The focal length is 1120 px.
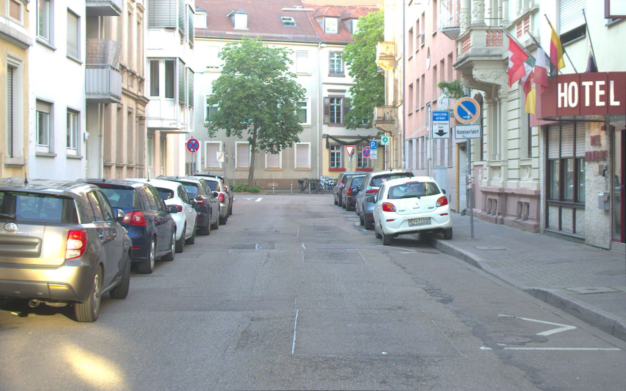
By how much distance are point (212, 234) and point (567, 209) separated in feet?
29.3

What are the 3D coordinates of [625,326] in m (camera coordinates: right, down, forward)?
(3.14, 1.34, 11.15)

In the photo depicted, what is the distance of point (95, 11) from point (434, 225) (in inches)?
519

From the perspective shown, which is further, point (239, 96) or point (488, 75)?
point (239, 96)

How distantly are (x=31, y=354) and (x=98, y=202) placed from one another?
120 inches

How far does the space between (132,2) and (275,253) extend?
15841 millimetres

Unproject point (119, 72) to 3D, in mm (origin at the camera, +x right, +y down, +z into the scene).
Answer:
(-5620, -3483, 32810)

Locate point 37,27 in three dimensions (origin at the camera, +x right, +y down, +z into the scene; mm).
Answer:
(-6197, -3691, 25269)

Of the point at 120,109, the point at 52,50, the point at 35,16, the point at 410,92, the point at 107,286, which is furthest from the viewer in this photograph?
the point at 410,92

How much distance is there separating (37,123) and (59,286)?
15.1 meters

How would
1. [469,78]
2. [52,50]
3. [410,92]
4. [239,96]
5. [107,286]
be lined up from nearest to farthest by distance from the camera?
[107,286] → [52,50] → [469,78] → [410,92] → [239,96]

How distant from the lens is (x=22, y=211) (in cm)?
1162

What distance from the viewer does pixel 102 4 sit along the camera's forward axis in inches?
1291

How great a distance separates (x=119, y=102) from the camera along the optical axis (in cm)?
3693

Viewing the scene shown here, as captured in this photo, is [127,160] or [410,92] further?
[410,92]

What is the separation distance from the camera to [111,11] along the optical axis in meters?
34.2

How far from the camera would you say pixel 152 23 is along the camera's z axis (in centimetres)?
4464

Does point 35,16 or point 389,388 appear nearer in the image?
point 389,388

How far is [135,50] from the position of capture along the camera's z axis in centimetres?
4020

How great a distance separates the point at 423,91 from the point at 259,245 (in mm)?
32847

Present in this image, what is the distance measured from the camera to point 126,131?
37981mm

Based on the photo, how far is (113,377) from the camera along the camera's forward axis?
8471 millimetres

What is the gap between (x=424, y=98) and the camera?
53.4 metres
